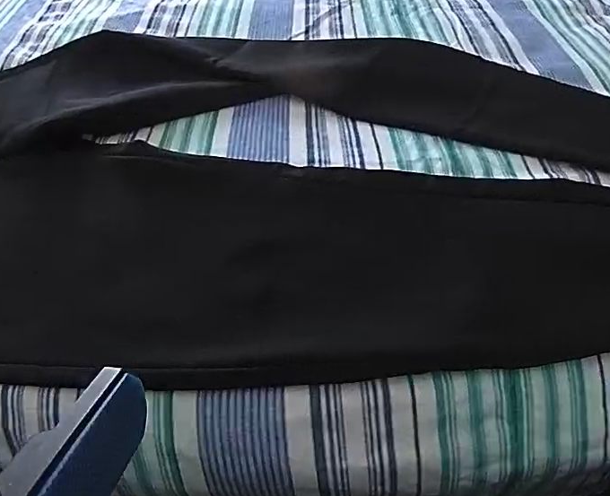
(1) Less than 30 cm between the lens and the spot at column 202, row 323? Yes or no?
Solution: No
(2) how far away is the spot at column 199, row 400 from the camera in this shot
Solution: 32.5 cm
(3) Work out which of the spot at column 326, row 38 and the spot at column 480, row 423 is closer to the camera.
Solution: The spot at column 480, row 423
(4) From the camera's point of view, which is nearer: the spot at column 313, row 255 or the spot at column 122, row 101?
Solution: The spot at column 313, row 255
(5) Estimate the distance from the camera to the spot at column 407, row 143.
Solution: 47.1 cm
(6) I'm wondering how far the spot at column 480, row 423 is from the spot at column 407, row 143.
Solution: 25.7 cm
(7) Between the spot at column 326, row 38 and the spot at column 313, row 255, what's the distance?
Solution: 33.0 cm
